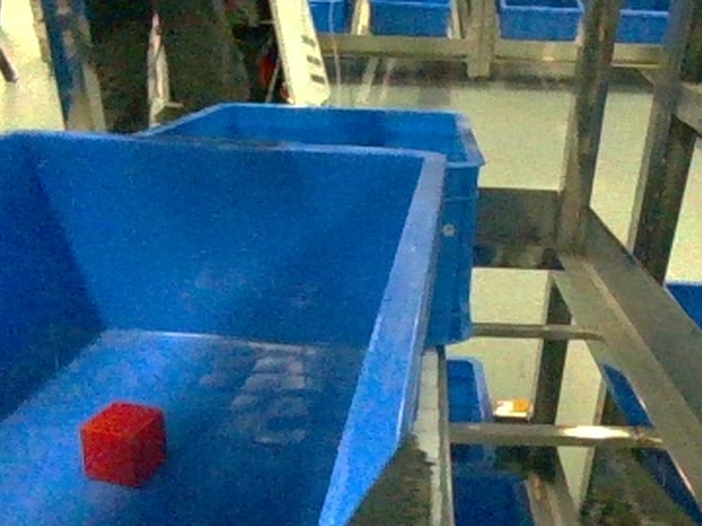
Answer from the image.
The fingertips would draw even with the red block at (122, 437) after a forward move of 27.6 cm.
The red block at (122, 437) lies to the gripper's left.
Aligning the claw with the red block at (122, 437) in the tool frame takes 19.8 cm left and 23.9 cm down.
